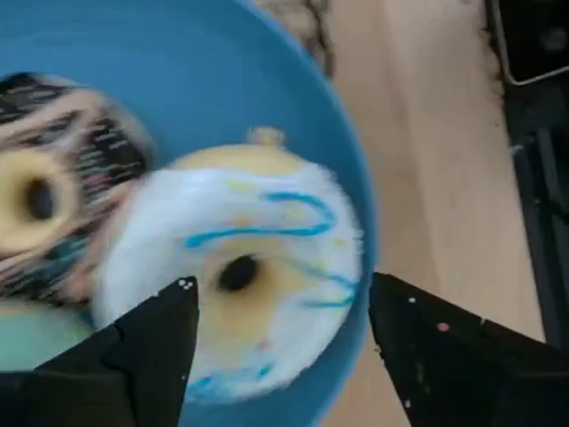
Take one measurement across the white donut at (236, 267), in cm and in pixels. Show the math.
Real size: about 7.2 cm
Edge pixels: (141, 188), (328, 343)
Apparent size = sqrt((328 - 141)^2 + (343 - 188)^2) = 243 px
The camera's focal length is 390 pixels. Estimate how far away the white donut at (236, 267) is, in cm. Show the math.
Distance from the camera = focal length * real size / apparent size = 390 * 7.2 / 243 = 11.6 cm
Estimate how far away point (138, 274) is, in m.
0.105
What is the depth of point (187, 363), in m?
0.091
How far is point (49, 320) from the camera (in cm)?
11.2
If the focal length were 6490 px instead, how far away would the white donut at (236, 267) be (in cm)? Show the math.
Distance from the camera = focal length * real size / apparent size = 6490 * 7.2 / 243 = 192.3 cm
